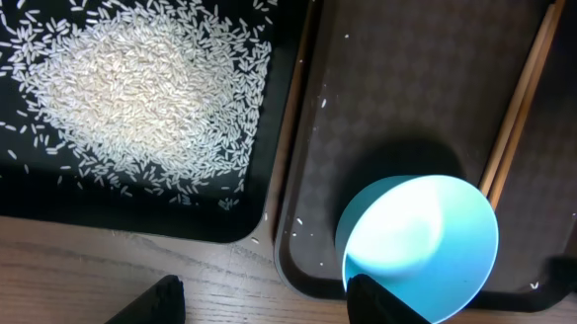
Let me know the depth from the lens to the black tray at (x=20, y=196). Approx. 21 centimetres.
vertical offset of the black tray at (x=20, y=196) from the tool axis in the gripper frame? 3 centimetres down.
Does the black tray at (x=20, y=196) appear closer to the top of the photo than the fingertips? Yes.
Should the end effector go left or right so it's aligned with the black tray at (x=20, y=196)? Left.
